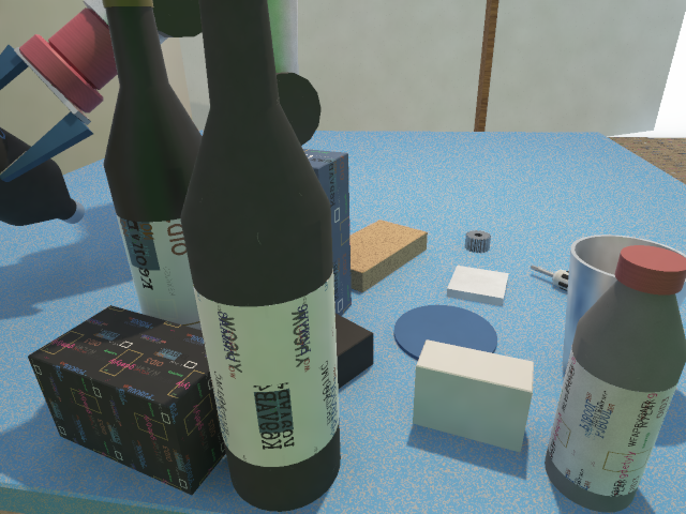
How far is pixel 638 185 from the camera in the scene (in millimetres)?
837

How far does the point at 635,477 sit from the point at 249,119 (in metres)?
0.291

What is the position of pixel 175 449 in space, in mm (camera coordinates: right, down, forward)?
(-102, 117, 281)

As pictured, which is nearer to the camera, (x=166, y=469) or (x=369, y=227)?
(x=166, y=469)

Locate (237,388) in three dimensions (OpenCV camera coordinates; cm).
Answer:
(-5.6, 7.0, 24.6)

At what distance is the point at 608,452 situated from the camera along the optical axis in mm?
260

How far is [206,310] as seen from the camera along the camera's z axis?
233mm

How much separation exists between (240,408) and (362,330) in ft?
0.536

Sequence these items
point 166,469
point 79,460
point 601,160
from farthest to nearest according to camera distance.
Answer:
point 601,160 → point 79,460 → point 166,469

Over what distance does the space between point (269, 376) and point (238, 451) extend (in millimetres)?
66

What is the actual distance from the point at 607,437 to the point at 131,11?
379 mm

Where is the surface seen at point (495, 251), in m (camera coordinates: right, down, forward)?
(0.202, -0.008, 0.609)

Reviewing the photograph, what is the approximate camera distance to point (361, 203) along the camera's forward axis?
78.7cm

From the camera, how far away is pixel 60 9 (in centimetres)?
136.7

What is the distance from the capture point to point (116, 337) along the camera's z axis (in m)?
0.326

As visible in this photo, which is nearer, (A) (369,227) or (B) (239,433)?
(B) (239,433)

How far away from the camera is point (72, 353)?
311mm

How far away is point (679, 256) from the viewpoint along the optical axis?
234mm

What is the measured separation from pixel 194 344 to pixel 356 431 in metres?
0.134

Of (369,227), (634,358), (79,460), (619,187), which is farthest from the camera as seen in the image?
(619,187)

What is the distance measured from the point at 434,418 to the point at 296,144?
8.89 inches

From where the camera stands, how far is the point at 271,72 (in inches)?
8.04
